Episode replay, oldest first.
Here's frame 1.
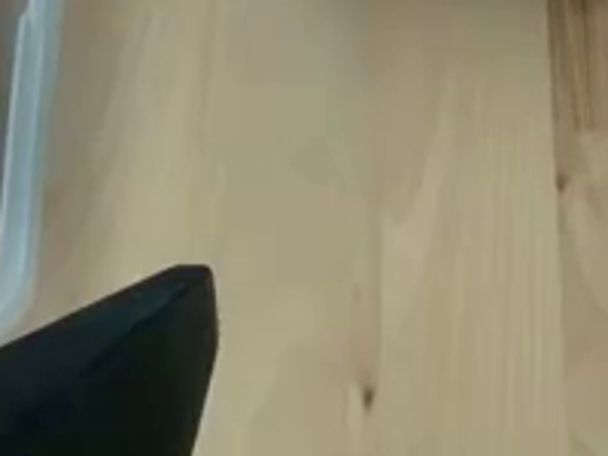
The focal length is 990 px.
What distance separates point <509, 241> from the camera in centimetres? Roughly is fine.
25 centimetres
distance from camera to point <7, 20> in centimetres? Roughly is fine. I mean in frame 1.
26 centimetres
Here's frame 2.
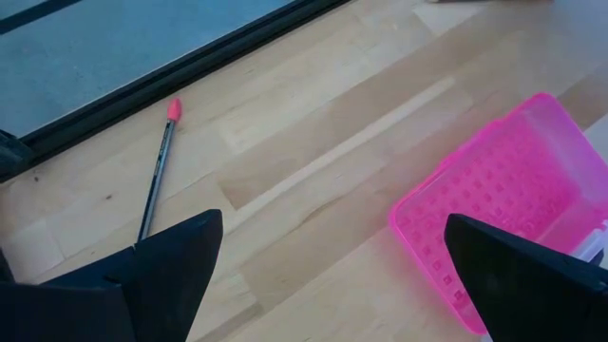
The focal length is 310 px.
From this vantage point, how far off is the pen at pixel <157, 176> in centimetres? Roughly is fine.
30 centimetres
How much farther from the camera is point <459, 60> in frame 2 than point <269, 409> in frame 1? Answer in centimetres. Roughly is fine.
12 centimetres
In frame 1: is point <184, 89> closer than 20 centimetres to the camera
nope
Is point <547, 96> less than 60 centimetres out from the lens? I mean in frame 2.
yep
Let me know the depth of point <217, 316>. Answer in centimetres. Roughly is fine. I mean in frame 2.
27 centimetres
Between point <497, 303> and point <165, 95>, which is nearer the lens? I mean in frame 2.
point <497, 303>
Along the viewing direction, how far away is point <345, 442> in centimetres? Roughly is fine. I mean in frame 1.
24 centimetres
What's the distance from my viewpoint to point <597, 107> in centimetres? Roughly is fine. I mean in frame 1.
27 centimetres
